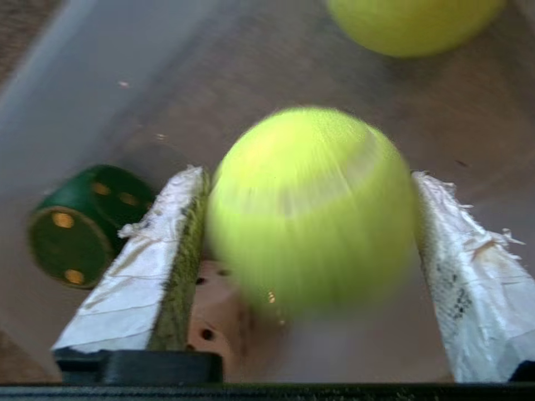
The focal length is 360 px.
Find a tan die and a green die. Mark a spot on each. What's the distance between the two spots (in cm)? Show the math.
Tan die: at (214, 317), depth ≈ 18.9 cm
Green die: at (78, 223), depth ≈ 17.3 cm
Offset across the image ≈ 8.1 cm
Depth offset = 18.9 - 17.3 = 1.6 cm
Straight-line distance = √(offset across the image² + depth offset²) = √(8.1² + 1.6²) = 8.3 cm
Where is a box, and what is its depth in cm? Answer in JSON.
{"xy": [3, 128], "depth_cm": 23.5}
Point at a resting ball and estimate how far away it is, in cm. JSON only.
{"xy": [412, 25], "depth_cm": 13.3}
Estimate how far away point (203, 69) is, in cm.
19.8
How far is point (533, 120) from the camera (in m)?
0.178
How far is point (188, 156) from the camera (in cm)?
21.6
